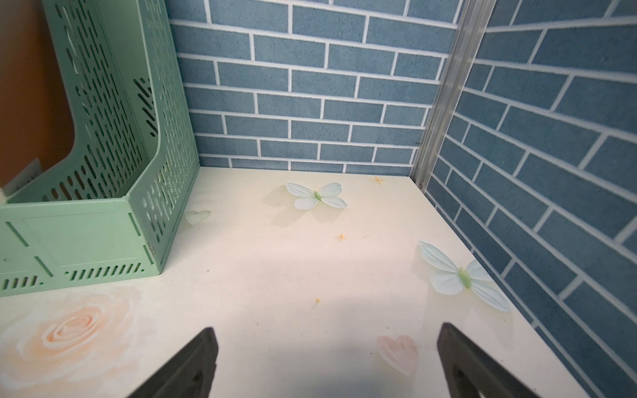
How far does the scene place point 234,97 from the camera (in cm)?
41.7

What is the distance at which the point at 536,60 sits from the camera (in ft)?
1.011

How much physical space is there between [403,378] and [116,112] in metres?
0.476

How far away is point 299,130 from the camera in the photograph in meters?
0.465

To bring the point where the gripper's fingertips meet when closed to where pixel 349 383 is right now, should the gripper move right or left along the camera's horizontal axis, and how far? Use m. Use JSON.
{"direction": "right", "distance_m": 0.022}

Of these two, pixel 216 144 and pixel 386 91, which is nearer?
pixel 386 91

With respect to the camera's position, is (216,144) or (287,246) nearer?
(287,246)

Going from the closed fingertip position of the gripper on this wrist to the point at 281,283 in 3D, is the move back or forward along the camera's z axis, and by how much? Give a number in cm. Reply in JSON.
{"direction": "forward", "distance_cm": 15.7}

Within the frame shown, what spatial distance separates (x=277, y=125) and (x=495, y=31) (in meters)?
0.400

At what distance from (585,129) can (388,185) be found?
272 millimetres

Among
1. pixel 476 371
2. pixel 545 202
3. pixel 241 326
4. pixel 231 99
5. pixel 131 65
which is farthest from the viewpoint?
pixel 231 99

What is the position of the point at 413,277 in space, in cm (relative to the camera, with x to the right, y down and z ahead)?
(11.5, 8.3, 27.9)

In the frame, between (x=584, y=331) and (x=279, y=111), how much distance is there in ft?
1.706

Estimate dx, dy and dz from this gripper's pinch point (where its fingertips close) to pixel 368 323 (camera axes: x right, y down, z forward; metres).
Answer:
(0.046, 0.059, 0.129)

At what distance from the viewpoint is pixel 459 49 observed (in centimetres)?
38.5

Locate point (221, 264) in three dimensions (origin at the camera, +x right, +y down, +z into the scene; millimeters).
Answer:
(-118, 64, 265)

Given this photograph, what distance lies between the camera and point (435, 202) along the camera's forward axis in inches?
19.82

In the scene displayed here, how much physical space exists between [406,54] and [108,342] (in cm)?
52.5

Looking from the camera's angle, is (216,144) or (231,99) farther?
(216,144)

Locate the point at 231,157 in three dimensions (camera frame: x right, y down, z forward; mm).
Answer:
(-195, -98, 481)

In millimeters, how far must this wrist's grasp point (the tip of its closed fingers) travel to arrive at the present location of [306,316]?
141

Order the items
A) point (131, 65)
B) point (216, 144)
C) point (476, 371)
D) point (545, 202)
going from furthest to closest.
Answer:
point (216, 144), point (131, 65), point (545, 202), point (476, 371)

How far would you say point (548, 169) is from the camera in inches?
11.41

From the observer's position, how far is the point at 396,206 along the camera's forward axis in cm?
40.9

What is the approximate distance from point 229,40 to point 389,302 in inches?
17.26

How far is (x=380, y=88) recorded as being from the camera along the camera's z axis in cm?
41.9

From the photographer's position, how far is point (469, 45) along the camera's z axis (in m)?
0.381
